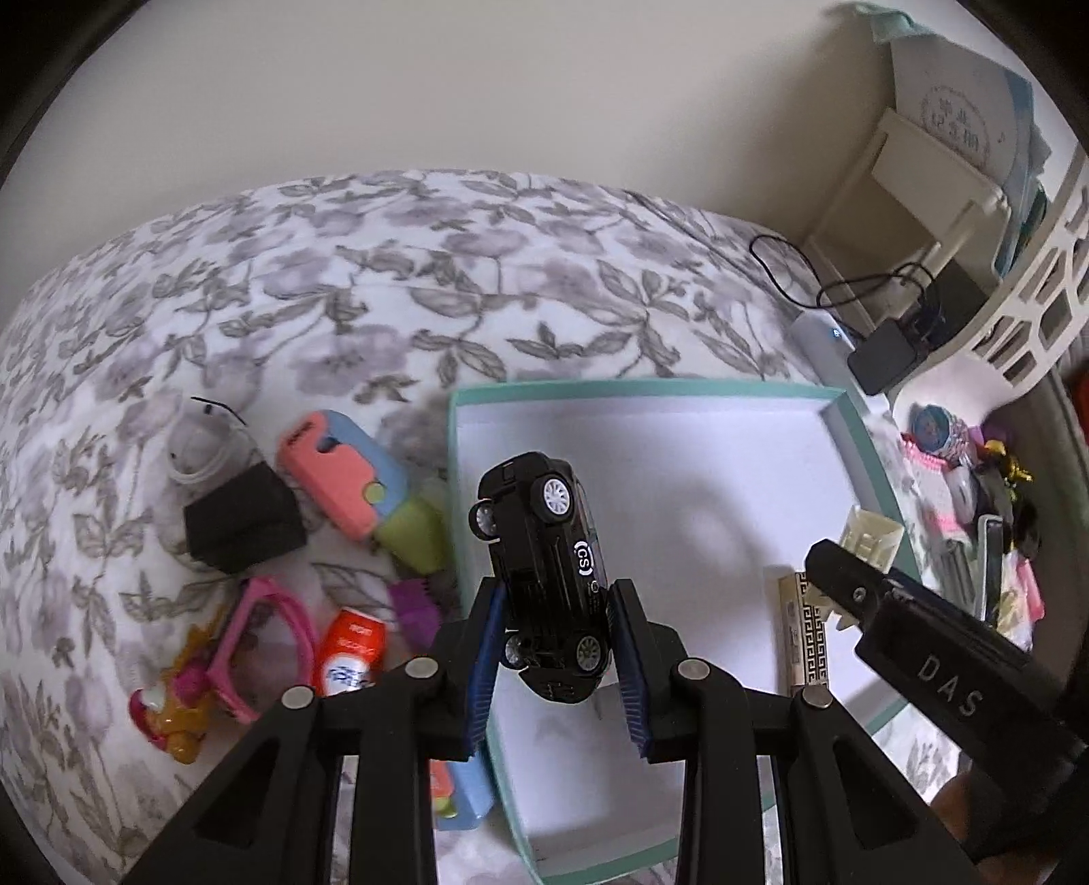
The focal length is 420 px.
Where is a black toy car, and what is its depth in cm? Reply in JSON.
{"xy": [531, 511], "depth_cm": 10.9}
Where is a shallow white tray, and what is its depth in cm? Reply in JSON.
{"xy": [712, 483], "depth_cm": 22.9}
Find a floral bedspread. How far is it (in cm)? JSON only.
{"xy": [357, 296], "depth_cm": 24.3}
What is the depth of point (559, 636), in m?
0.105
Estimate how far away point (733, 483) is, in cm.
23.2
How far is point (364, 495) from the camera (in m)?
0.172
